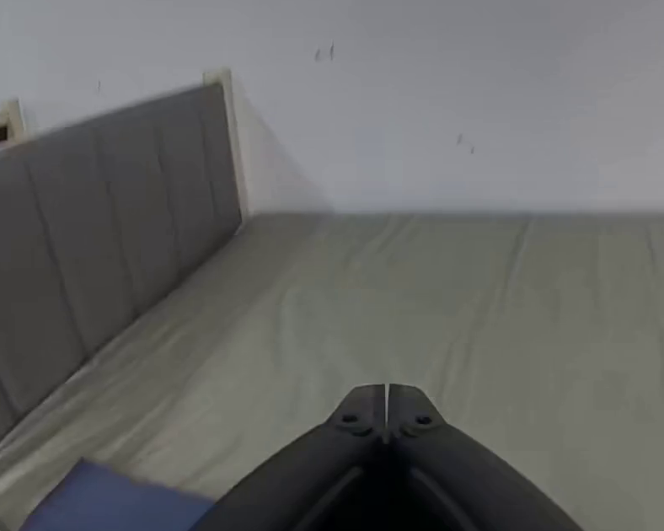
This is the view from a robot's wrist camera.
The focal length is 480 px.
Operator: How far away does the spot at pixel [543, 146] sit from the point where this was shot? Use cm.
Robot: Roughly 101.3cm from the viewpoint.
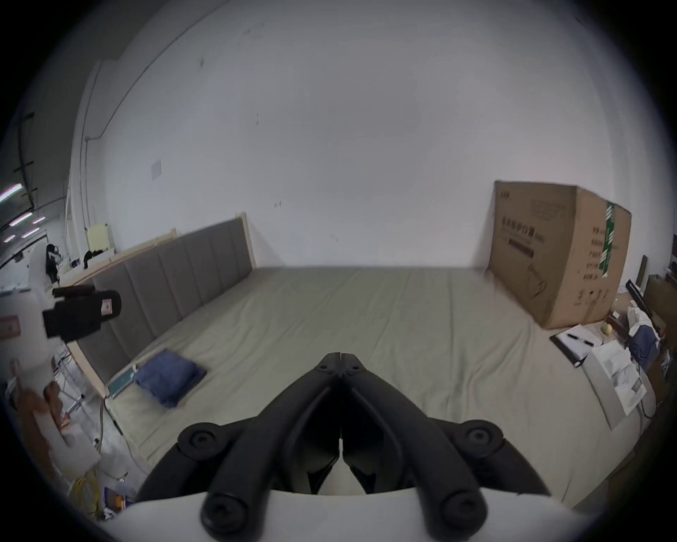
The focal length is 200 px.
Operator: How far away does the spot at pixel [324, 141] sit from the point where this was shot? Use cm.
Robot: Roughly 93.8cm from the viewpoint.
